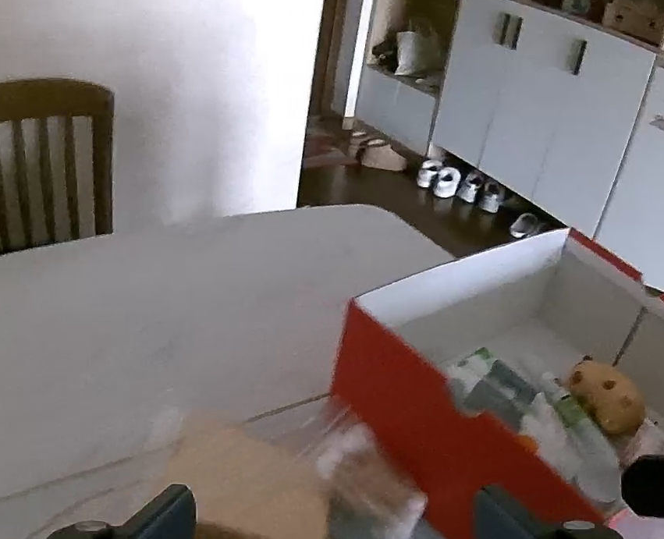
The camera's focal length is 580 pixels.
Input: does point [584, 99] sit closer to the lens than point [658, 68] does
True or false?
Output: false
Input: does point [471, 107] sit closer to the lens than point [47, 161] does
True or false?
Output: false
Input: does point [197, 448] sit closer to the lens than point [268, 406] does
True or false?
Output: true
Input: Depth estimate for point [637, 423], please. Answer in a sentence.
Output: The camera depth at point [637, 423] is 0.410 metres.
